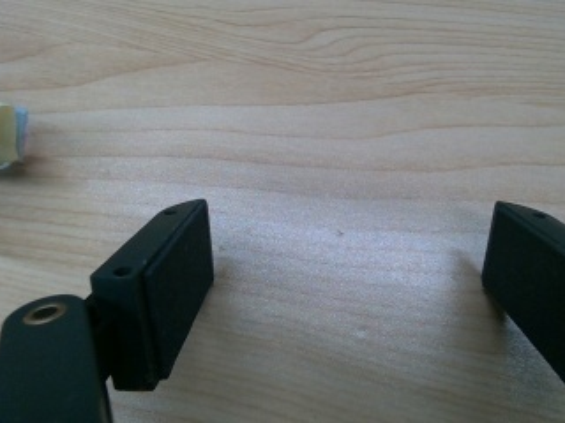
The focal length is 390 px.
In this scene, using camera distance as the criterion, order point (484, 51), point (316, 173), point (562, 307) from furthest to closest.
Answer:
point (484, 51) > point (316, 173) > point (562, 307)

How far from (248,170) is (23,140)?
0.063 metres

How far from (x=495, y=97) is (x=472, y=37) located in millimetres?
31

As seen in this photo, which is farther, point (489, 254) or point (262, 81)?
point (262, 81)

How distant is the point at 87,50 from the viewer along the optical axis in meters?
0.151

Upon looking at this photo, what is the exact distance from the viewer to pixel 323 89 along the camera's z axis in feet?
0.441

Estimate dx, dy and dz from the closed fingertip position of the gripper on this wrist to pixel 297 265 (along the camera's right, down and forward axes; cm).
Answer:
(-1.5, 0.8, -0.6)

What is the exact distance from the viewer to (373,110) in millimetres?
128

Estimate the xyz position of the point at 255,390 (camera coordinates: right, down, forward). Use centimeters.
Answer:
(-0.6, 4.2, 9.1)

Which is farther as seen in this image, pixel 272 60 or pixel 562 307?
pixel 272 60

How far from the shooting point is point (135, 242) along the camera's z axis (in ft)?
0.230

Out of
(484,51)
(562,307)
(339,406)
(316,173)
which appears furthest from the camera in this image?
(484,51)

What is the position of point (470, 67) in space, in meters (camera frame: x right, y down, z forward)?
(0.069, -0.053, 0.135)

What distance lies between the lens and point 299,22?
0.152m

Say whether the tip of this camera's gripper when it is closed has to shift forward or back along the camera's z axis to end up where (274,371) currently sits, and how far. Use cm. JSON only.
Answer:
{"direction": "back", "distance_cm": 1.8}

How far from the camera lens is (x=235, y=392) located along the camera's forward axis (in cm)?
9.1

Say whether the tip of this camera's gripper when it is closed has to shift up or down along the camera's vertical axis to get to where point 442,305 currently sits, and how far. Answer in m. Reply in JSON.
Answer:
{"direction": "down", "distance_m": 0.018}

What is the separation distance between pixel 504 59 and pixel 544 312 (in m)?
0.109

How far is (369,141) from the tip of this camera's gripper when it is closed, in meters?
0.032

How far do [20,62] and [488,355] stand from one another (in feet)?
0.600

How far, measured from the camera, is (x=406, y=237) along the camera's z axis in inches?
4.17

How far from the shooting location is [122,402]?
0.088 metres

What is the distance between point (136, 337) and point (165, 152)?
77 mm

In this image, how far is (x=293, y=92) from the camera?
0.134m

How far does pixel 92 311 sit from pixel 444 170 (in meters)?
0.100

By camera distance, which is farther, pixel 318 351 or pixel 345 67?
pixel 345 67

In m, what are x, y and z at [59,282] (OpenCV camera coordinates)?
(-0.059, 0.019, 0.108)
